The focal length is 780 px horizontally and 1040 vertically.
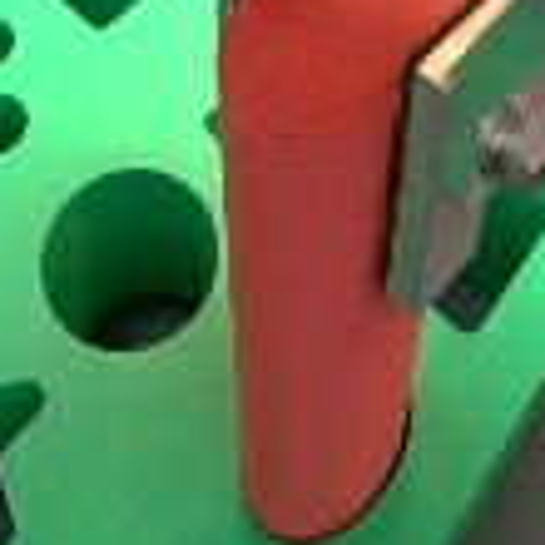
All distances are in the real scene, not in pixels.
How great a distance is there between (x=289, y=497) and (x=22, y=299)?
0.10 m

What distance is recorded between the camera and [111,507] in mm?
200

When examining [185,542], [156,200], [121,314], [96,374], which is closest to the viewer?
[185,542]

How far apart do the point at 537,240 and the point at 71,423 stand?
0.16 meters

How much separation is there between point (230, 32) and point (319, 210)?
0.086 feet

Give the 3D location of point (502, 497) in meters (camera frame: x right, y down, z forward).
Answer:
(0.078, 0.057, 0.258)

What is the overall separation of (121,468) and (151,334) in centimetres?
8.1

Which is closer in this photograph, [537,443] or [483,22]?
[483,22]

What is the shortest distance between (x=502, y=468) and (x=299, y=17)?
0.17m

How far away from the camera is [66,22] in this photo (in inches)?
11.25

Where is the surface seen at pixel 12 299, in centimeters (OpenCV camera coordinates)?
(-7.6, 0.6, 23.0)

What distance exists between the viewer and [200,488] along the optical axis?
203 millimetres

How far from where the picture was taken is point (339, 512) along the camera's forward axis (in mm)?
186

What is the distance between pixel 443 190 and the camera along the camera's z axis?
0.387ft

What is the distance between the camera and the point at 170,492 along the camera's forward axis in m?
0.20

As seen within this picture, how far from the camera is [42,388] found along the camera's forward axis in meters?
0.22

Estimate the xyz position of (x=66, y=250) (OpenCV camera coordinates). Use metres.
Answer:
(-0.067, -0.005, 0.255)

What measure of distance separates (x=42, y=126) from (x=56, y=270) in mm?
38

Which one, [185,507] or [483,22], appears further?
[185,507]

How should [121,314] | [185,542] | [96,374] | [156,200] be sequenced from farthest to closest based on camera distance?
[121,314] > [156,200] > [96,374] > [185,542]

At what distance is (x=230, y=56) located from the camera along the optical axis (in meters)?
0.12

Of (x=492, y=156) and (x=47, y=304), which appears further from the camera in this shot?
(x=47, y=304)

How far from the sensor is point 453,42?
0.12 m
